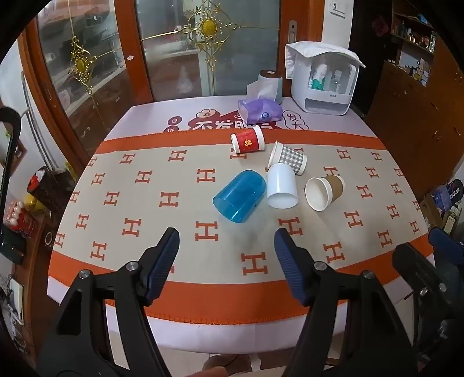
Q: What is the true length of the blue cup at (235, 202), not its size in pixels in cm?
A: ~11.6 cm
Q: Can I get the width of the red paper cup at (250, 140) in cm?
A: ~5.9 cm
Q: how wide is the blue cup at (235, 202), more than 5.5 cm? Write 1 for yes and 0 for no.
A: 1
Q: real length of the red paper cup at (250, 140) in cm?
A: ~8.5 cm
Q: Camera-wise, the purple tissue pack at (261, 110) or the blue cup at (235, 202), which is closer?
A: the blue cup
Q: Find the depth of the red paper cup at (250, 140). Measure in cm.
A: ~45.9 cm
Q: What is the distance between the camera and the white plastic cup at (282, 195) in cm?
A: ~35.5 cm
